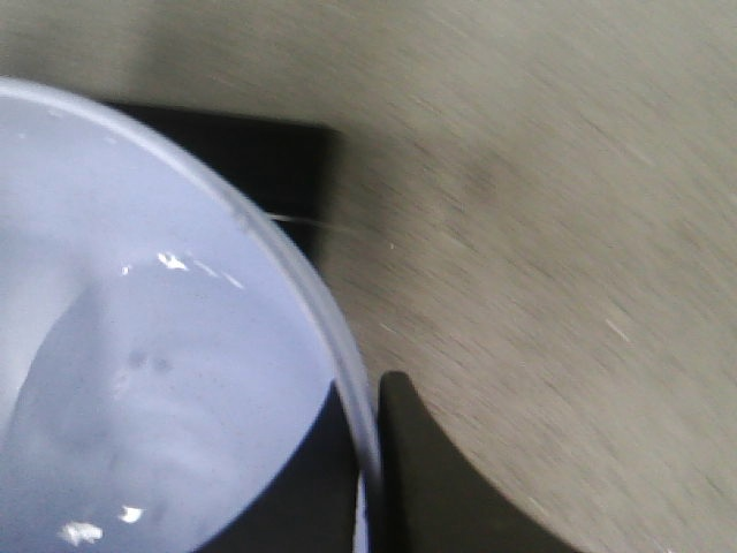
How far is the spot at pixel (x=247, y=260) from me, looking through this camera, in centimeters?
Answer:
13.3 cm
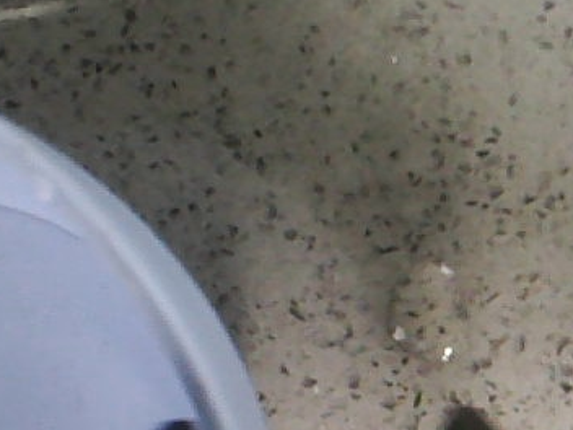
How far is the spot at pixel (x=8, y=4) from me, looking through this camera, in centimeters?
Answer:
16.6 cm
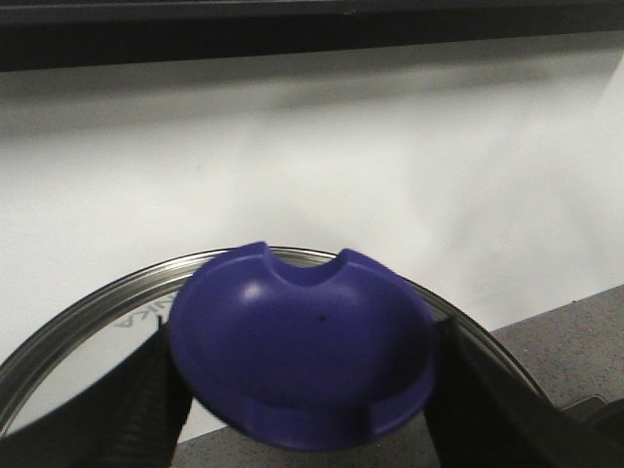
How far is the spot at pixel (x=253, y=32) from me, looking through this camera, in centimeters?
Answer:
20.3 cm
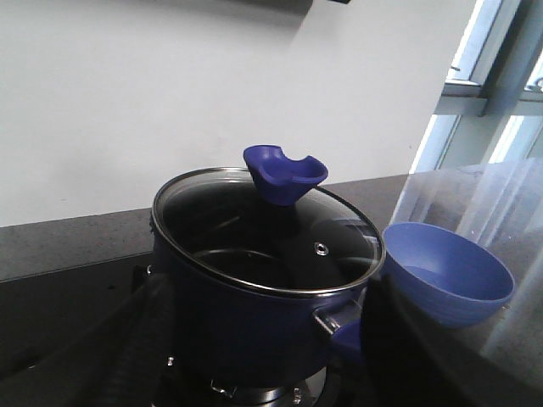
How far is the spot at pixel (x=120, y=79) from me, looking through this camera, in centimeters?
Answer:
45.8 cm
